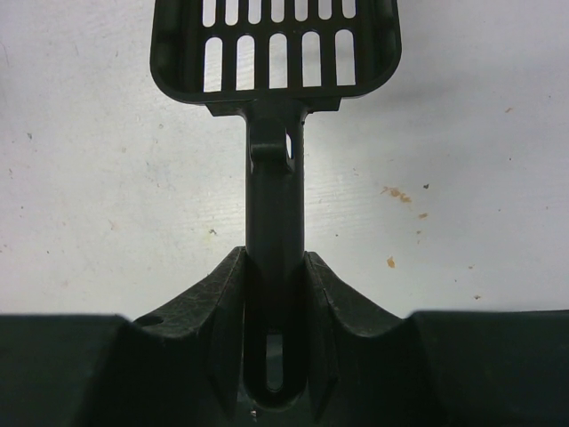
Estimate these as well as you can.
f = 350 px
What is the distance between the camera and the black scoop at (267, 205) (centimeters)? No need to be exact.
about 13 centimetres
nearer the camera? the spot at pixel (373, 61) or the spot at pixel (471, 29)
the spot at pixel (373, 61)
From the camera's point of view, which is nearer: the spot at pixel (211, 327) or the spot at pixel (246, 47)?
the spot at pixel (211, 327)
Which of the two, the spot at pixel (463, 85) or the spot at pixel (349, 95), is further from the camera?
the spot at pixel (463, 85)
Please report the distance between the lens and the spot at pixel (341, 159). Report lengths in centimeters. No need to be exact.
about 28 centimetres
